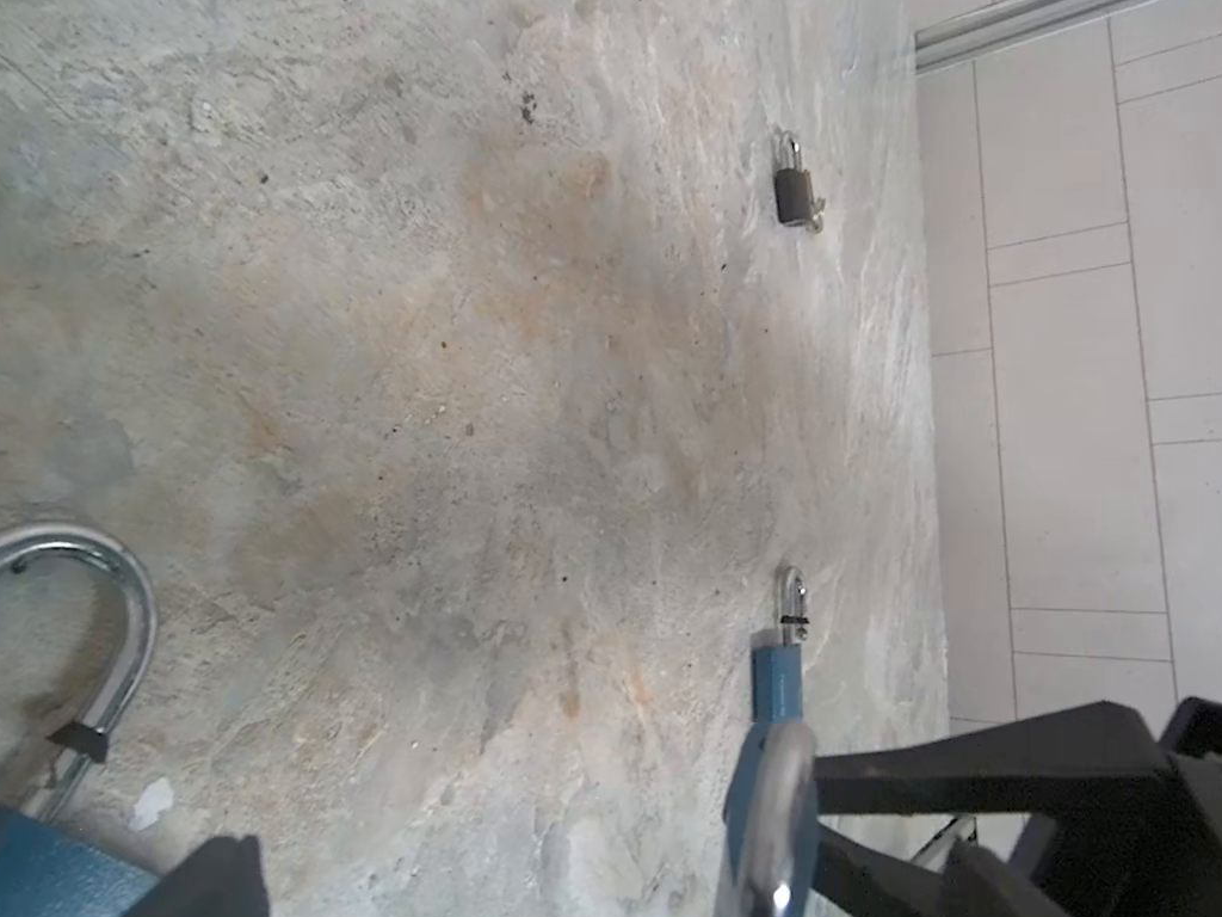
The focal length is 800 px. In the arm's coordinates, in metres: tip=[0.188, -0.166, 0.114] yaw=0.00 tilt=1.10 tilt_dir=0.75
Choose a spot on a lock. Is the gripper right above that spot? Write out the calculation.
Lock: at (26, 894)
Going straight down, the gripper lands at: (124, 770)
Offset right in the picture: about -0.021 m
Offset up in the picture: about -0.012 m
Picture right, in the arm's axes = (cos(yaw), sin(yaw)) = (cos(0.00), sin(0.00)) = (1.000, 0.000)
Picture up, in the arm's axes = (-sin(yaw), cos(yaw)) = (0.000, 1.000)
Move = offset right * picture right + offset up * picture up = -0.021 * (1.000, 0.000) + (-0.012) * (0.000, 1.000) = (-0.021, -0.012) m
Target = tip + move = (0.188, -0.166) + (-0.021, -0.012) = (0.167, -0.178) m
Length of the move = sqrt((-0.021)^2 + (-0.012)^2) = 0.024 m
Lined up (within 0.02 m)? 0.024 >= 0.02, so no
